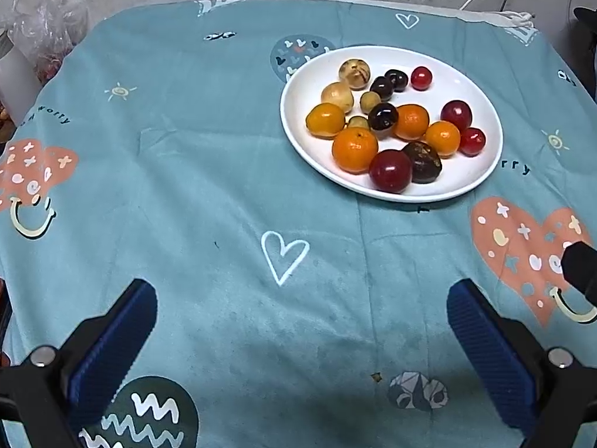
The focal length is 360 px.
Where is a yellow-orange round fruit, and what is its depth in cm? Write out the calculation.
Location: (354, 146)
Edges: (335, 138), (372, 159)
Span in the image = √((372 - 335)² + (159 - 138)²) = 43 px
True span ≈ 4.1 cm
Depth = focal length × true span / span in the image = 360 × 4.1 / 43 = 34.3 cm
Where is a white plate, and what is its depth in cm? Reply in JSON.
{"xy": [462, 172], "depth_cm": 35.6}
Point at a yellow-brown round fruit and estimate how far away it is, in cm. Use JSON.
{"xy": [337, 93], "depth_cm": 39.5}
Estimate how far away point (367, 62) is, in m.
0.46
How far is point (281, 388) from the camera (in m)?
0.24
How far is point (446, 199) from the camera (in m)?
0.34
